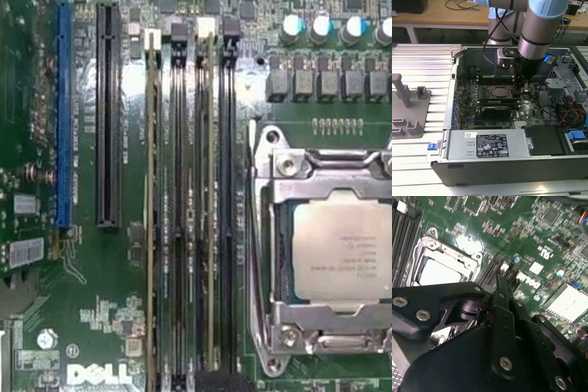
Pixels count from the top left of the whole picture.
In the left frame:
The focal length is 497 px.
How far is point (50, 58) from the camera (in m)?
0.183
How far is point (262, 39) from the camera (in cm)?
20.9
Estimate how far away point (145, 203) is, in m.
0.196
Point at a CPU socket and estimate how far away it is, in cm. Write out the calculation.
Location: (344, 250)
Opposite edges: (342, 150), (342, 352)
Size in pixels = 352 − 150 = 202 px
True size ≈ 8.3 cm
Depth = focal length × true size / size in pixels = 497 × 8.3 / 202 = 20.4 cm
